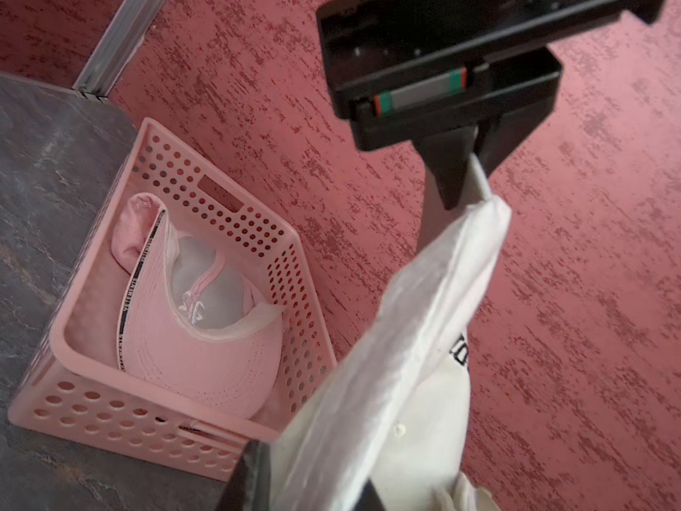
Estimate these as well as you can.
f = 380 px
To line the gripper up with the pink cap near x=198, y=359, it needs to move 8.7 centimetres to the left.
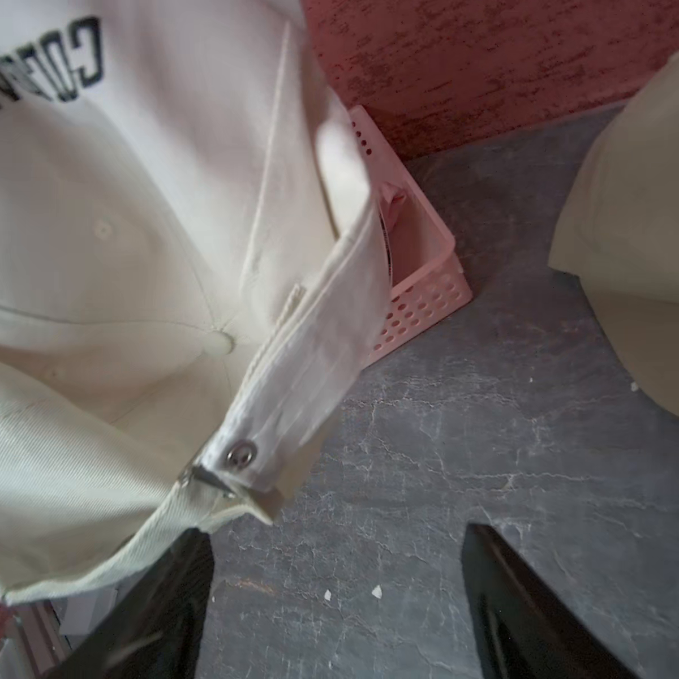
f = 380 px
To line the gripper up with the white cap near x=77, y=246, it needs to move 10.0 centimetres to the left.
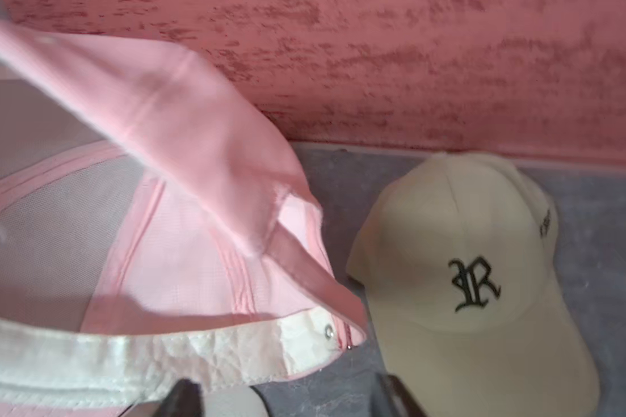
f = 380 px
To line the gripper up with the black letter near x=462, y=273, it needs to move 15.2 centimetres to the right.
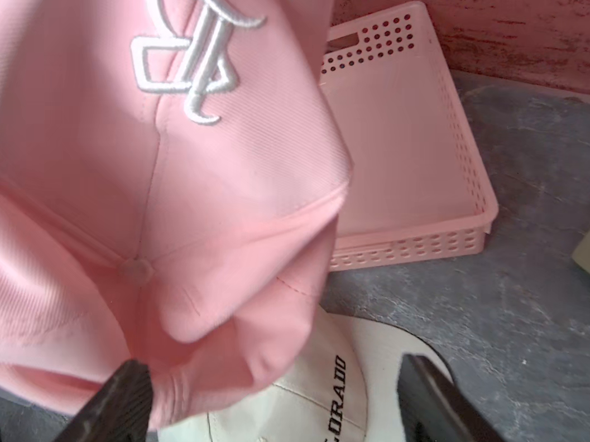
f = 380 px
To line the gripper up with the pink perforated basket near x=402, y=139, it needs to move 16.9 centimetres to the right.
